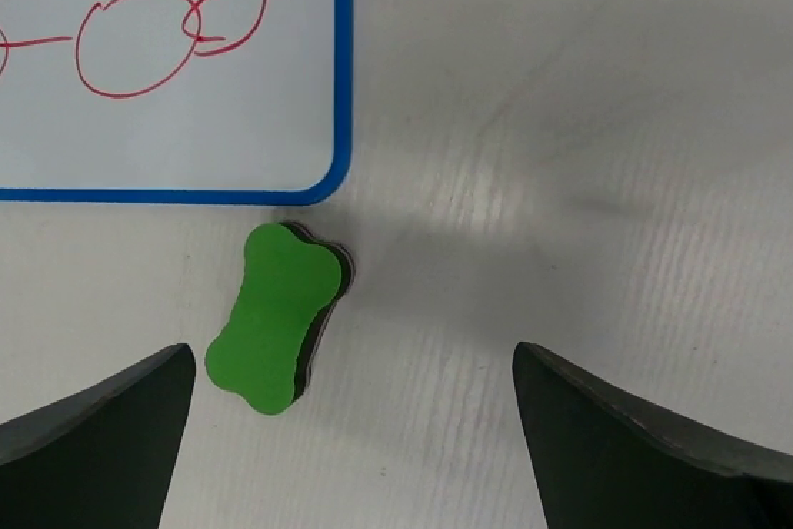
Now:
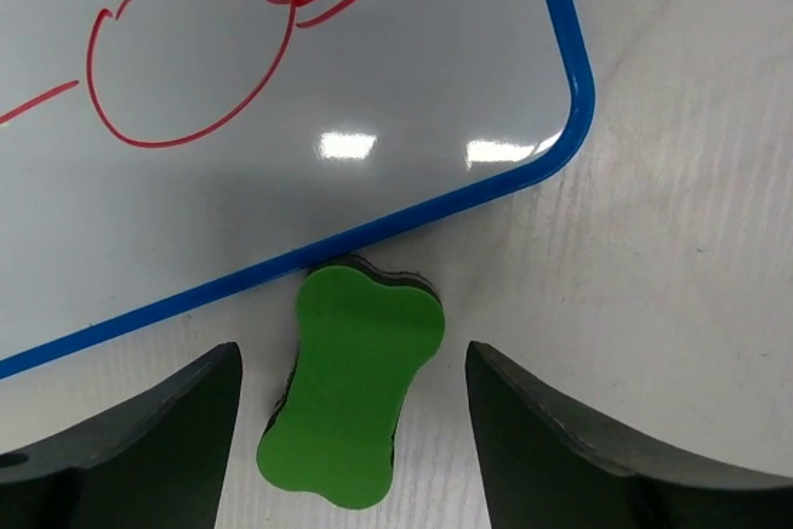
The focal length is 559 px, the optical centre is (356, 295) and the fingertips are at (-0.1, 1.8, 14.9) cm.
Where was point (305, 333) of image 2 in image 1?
[247, 270]
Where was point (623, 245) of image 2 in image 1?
[495, 252]
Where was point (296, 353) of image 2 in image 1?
[241, 285]
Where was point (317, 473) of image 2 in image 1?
[242, 380]
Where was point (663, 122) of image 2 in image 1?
[528, 163]
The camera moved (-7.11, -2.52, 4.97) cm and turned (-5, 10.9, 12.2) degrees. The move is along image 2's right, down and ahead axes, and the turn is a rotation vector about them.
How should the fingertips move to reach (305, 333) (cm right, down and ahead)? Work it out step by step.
Match in image 1: (247, 270)
Lens distortion: small
Without the rotation = (247, 270) rotated by (5, -10.9, -12.2) degrees = (122, 255)
Parallax in x = 122 - 305 = -183 px
Pixels from centre = 122 - 356 = -234 px
Depth = (focal length * move right - pixels from centre * move ahead) / parallax = (559 * (-7.11) - (-234) * 4.97) / (-183) = (-3974.49 - (-1162.98)) / (-183) = -2811.51 / (-183) = 15.4 cm
Right of the camera = (x - centre x) * depth / focal length = (305 - 356) * 15.4 / 559 = -1.4 cm
Down from the camera = (y - centre y) * depth / focal length = (333 - 295) * 15.4 / 559 = 1.0 cm
Offset = (right, down, depth) - fingertips = (-1.4, 1.0, 15.4) - (-0.1, 1.8, 14.9) = (-1.3, -0.8, 0.5) cm
Between the fingers? maybe
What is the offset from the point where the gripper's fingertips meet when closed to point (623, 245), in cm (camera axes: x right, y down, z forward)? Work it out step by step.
Match in image 1: (495, 252)
Lens distortion: small
Without the rotation = (495, 252) rotated by (5, -10.9, -12.2) degrees = (371, 188)
Parallax in x = 371 - 623 = -252 px
Pixels from centre = 371 - 356 = 15 px
Depth = (focal length * move right - pixels from centre * move ahead) / parallax = (559 * (-7.11) - 15 * 4.97) / (-252) = (-3974.49 - 74.55) / (-252) = -4049.04 / (-252) = 16.1 cm
Right of the camera = (x - centre x) * depth / focal length = (623 - 356) * 16.1 / 559 = 7.7 cm
Down from the camera = (y - centre y) * depth / focal length = (245 - 295) * 16.1 / 559 = -1.4 cm
Offset = (right, down, depth) - fingertips = (7.7, -1.4, 16.1) - (-0.1, 1.8, 14.9) = (7.8, -3.2, 1.2) cm
Between the fingers? no
